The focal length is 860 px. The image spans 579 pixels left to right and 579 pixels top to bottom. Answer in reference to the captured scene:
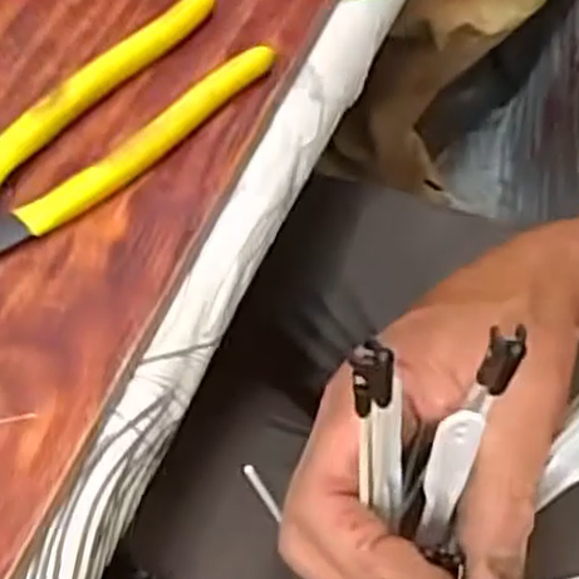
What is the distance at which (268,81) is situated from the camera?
348 millimetres

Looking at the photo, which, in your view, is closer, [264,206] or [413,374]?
[413,374]

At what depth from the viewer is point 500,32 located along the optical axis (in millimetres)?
640

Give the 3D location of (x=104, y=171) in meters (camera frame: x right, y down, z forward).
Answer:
(-0.071, -0.045, 0.330)

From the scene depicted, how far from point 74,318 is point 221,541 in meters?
0.24

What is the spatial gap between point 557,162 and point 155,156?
62.3 centimetres

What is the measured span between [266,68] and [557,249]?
13.4 cm

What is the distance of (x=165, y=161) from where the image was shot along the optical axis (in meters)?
0.34

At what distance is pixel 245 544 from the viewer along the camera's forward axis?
513mm

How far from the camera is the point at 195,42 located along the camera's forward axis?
0.36 meters

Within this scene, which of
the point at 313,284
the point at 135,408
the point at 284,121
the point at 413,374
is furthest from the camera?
the point at 313,284

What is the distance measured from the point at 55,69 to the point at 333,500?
0.22 meters

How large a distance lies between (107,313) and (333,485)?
0.12 metres

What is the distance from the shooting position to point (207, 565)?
0.51 metres

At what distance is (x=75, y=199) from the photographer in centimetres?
32.9

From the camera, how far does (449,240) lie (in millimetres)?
587

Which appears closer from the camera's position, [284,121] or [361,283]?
[284,121]

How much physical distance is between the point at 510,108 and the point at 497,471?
93.8 centimetres

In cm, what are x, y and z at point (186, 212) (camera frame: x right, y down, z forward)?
(-4.1, -3.0, 34.2)

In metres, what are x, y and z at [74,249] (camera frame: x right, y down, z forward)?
(-0.083, -0.015, 0.333)

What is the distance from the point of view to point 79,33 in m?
0.37

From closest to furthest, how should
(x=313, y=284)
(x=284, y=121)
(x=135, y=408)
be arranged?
(x=135, y=408) < (x=284, y=121) < (x=313, y=284)

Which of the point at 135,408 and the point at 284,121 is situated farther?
the point at 284,121
